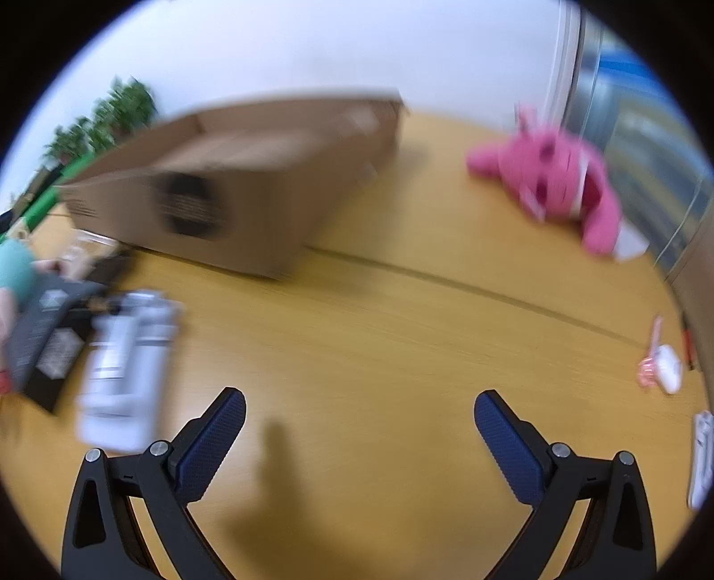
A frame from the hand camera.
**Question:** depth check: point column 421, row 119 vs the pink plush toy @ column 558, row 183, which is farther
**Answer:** Point column 421, row 119 is further away.

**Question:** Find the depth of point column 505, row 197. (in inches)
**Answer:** Estimated at 12.6 inches.

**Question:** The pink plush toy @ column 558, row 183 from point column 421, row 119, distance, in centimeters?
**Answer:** They're about 53.0 centimeters apart.

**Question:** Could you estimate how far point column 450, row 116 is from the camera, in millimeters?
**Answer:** 699 millimeters, roughly.

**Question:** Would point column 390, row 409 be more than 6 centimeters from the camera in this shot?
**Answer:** yep

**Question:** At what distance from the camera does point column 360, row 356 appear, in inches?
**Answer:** Depth: 6.6 inches.

